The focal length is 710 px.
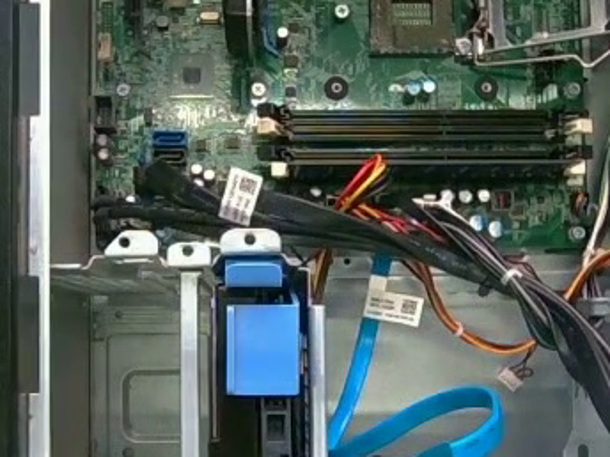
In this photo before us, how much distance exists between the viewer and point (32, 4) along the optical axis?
198mm

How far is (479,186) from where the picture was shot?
35.4cm

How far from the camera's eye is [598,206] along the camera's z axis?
35.7cm

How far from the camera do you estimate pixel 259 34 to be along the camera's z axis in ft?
1.11

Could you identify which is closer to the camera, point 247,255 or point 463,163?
point 247,255

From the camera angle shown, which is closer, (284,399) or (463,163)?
(284,399)

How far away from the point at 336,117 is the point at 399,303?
102 millimetres

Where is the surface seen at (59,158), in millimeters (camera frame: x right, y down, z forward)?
(-95, -27, 272)

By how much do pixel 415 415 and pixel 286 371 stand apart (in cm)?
6.4

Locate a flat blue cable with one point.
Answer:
(469, 447)

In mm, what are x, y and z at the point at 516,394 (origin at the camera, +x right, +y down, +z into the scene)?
(109, 85, 361)

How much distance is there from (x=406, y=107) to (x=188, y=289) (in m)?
0.20

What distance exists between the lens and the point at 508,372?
358 mm

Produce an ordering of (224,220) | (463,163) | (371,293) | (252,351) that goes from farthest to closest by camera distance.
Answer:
(463,163)
(371,293)
(224,220)
(252,351)

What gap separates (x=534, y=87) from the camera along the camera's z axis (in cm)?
36.9

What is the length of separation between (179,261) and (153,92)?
174mm

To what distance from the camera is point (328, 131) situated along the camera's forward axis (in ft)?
1.15

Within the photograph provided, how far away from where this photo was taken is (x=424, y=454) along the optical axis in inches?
8.33
